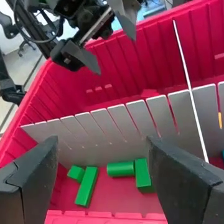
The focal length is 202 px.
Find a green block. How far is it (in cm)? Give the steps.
Pixel: (108, 172)
Opposite edges: (107, 171), (133, 168)
Span in pixels = sqrt((133 - 107)**2 + (171 - 168)**2) = 26 px
Actual span ~ 5.6 cm
Depth = focal length * actual span / span in pixels = 202 * 5.6 / 26 = 43.5 cm
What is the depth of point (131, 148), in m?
0.383
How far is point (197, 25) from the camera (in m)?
0.412
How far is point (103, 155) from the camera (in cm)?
42.0
